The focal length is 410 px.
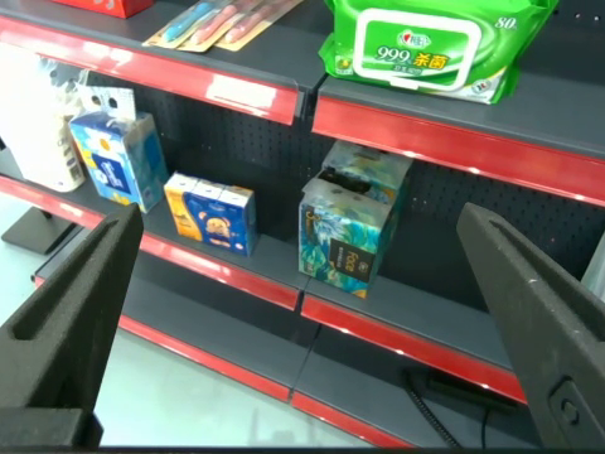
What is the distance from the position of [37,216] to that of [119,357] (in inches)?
27.59

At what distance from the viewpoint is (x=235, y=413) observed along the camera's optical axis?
1.063 metres

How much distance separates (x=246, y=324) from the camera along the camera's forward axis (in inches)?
41.77

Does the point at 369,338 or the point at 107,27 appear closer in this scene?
the point at 107,27

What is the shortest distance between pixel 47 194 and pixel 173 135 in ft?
1.043

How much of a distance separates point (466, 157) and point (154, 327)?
35.05 inches

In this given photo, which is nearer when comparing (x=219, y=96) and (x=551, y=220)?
(x=219, y=96)

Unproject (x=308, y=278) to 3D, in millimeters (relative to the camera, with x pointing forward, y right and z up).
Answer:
(754, 8, -94)

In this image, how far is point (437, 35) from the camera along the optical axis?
15.73 inches

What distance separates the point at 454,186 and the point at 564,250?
0.222m

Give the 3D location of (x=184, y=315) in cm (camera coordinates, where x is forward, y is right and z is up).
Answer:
(106.7, -31.4, -23.7)

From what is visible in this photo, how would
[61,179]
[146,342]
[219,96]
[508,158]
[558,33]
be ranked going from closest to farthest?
[508,158]
[219,96]
[558,33]
[61,179]
[146,342]

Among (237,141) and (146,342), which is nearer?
(237,141)

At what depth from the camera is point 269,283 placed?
2.458 feet

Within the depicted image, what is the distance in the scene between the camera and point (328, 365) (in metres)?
1.006

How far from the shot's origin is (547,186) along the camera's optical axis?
40.9 cm

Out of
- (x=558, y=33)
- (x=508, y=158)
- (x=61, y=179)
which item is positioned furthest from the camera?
(x=61, y=179)

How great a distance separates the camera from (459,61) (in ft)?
1.346

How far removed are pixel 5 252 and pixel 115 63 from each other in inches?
47.87

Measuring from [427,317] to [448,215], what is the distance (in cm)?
23.3

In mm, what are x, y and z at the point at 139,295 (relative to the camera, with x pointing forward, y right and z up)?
(1097, -450, -190)

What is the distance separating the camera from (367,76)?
0.454 metres

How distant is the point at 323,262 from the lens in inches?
27.89
